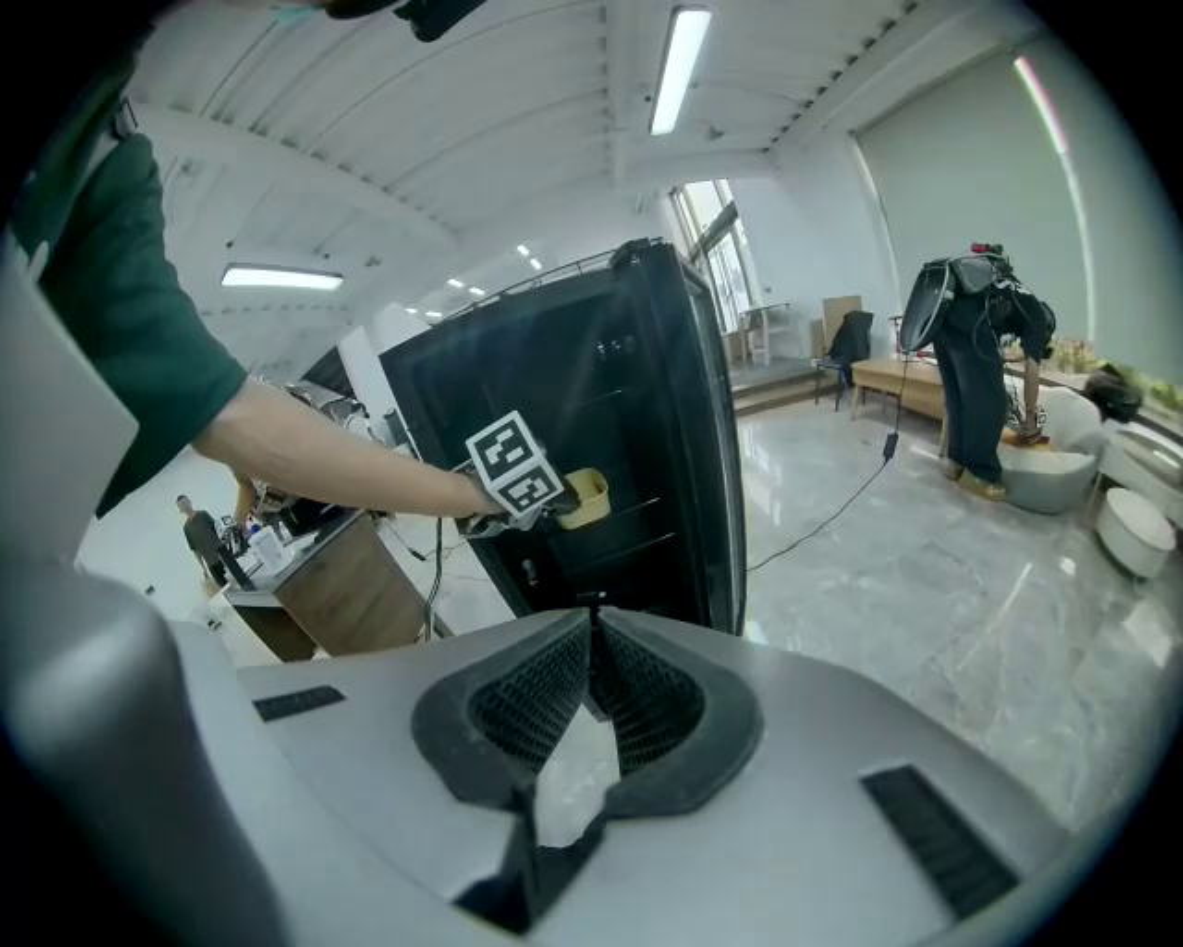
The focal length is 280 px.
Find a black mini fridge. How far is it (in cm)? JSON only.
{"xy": [610, 359], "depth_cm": 41.9}
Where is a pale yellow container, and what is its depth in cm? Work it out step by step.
Pixel: (588, 481)
Endpoints: (583, 468), (583, 524)
Size in the image = 524 - 468 = 56 px
True size ≈ 10.2 cm
Depth = focal length * true size / size in the image = 280 * 10.2 / 56 = 51.0 cm
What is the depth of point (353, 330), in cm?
302.8
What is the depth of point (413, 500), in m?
0.255
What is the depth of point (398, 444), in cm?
364.4
